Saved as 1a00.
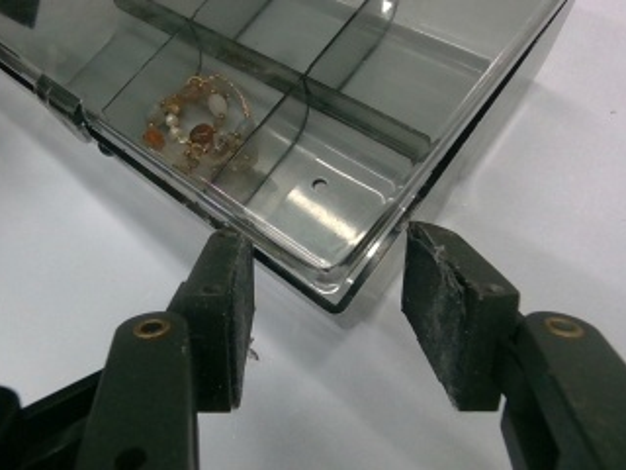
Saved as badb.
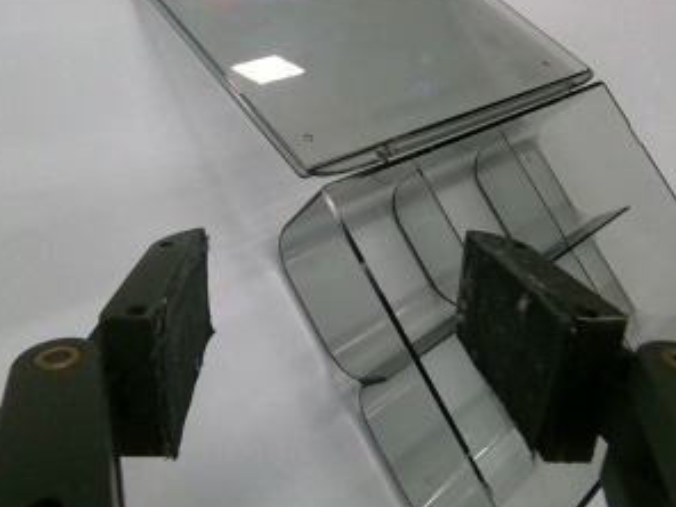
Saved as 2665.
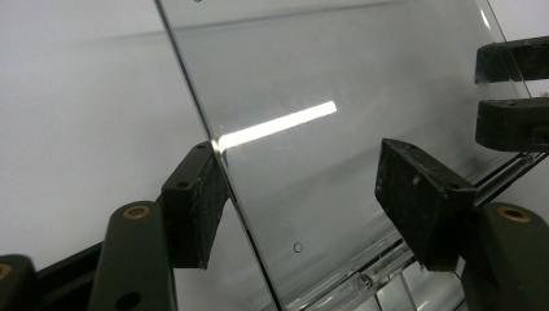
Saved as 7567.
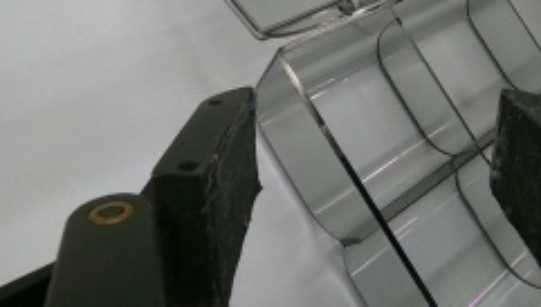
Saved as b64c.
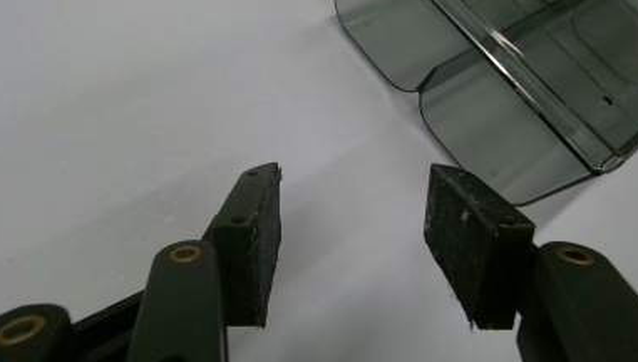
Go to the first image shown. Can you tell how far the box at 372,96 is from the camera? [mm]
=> About 166 millimeters.
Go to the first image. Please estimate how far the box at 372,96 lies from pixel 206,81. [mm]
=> About 70 millimeters.
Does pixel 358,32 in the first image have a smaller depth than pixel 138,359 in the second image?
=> No.
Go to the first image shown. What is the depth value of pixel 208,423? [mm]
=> About 135 millimeters.
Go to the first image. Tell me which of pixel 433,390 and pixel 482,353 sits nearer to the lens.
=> Pixel 482,353.
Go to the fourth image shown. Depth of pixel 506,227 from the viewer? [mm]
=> About 197 millimeters.
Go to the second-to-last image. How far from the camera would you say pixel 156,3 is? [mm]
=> About 180 millimeters.
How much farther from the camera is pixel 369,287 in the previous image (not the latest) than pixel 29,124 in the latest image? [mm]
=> 44 millimeters.
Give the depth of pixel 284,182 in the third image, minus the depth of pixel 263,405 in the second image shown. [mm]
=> -33 millimeters.
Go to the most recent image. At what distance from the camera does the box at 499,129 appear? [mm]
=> About 127 millimeters.
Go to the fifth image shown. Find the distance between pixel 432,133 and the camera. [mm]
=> About 155 millimeters.
